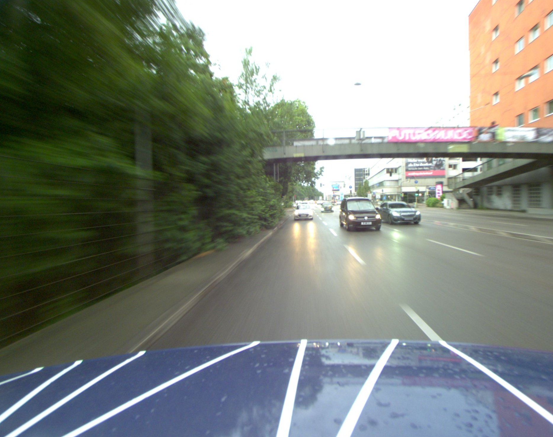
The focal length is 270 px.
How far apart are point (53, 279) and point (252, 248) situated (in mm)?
6409

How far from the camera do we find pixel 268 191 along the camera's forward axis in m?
15.4

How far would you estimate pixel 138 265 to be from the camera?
20.6ft

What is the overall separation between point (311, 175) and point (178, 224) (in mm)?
62737

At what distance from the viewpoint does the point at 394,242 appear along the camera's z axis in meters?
10.1

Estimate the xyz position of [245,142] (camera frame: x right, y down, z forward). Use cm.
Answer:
(-106, -277, 988)

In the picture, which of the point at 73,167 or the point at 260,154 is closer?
the point at 73,167

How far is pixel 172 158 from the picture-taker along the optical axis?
5.86 meters

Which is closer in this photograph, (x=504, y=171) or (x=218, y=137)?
(x=218, y=137)

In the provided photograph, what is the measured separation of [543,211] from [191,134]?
98.4ft

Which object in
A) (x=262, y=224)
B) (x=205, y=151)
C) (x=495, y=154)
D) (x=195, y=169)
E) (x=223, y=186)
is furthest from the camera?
(x=495, y=154)

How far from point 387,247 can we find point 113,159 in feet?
26.6

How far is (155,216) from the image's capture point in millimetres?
5971

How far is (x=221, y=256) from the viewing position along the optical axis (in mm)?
8337

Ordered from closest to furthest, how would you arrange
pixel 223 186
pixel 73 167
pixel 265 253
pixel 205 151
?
pixel 73 167, pixel 205 151, pixel 223 186, pixel 265 253

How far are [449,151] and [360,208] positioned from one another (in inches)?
294

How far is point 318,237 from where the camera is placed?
12.8 m

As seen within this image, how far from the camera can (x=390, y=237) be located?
11507 mm

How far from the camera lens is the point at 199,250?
8.44 meters

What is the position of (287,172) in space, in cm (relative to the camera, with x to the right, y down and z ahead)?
(131, -480, 2819)

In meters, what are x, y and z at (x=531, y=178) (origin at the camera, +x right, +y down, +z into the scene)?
(25.72, -4.02, 24.42)

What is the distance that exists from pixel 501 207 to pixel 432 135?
71.4 feet

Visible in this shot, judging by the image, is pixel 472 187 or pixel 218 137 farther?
pixel 472 187
